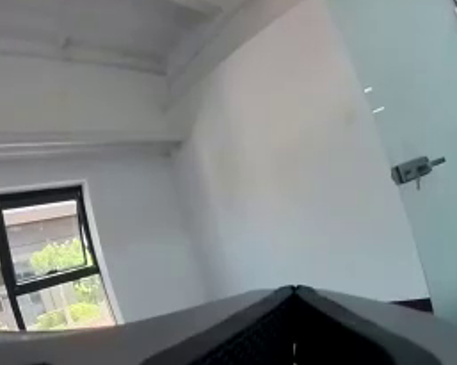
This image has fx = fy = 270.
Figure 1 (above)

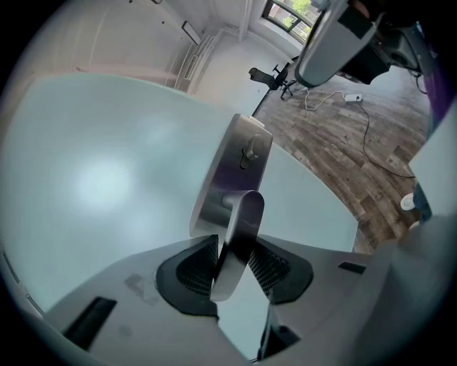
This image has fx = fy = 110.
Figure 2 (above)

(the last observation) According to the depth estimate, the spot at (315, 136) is 4 feet from the camera.
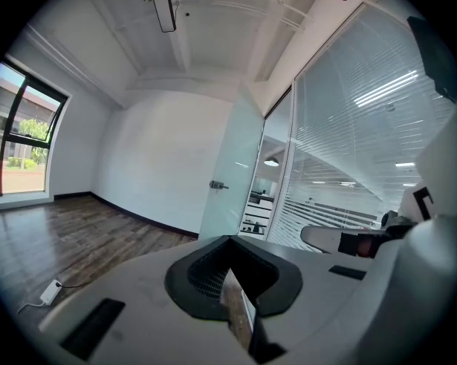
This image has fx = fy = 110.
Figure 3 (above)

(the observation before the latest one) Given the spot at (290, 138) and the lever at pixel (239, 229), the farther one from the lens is the spot at (290, 138).
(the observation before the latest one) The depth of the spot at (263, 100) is 12 feet.
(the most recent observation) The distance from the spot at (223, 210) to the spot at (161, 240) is 4 feet.
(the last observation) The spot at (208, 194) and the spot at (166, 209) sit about 4 feet from each other.
